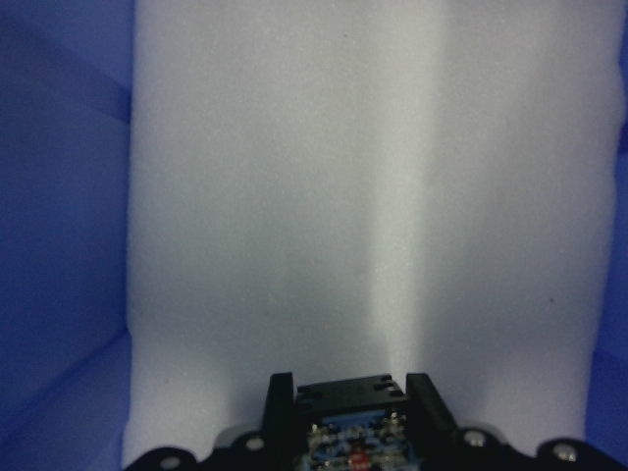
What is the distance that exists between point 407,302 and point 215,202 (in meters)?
0.082

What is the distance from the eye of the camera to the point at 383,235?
17.4 centimetres

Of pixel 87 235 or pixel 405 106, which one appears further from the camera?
pixel 405 106

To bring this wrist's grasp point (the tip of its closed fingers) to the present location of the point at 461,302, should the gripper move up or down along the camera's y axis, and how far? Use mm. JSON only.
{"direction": "up", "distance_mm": 32}

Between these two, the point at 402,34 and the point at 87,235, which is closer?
the point at 87,235

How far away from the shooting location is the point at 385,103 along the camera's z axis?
0.169 meters

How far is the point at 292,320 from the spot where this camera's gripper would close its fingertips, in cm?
3.6

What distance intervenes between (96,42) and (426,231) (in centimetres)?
12.7

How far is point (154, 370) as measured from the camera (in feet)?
0.568

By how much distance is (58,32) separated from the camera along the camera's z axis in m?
0.116

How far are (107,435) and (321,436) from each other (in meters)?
0.078

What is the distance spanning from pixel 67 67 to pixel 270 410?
0.360ft

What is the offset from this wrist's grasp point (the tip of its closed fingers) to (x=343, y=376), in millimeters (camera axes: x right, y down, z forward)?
(-1, -3, 18)

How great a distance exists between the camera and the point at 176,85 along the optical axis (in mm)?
165

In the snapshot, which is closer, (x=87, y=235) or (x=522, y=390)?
(x=87, y=235)

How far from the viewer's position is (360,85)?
0.168 meters

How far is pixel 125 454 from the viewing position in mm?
175

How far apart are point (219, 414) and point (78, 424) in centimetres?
5.4

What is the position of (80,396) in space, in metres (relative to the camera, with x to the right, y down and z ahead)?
(-0.071, 0.049, 0.138)

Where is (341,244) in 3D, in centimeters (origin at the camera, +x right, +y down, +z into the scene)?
(1.0, 0.4, 17.3)

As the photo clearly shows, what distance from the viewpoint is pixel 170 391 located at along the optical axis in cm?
17.4

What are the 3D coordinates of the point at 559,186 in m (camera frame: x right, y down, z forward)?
(0.093, -0.019, 0.174)

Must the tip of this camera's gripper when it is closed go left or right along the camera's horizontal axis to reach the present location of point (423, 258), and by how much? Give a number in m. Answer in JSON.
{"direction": "right", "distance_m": 0.029}

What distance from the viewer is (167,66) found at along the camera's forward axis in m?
0.164

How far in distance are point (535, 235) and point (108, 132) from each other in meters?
0.158
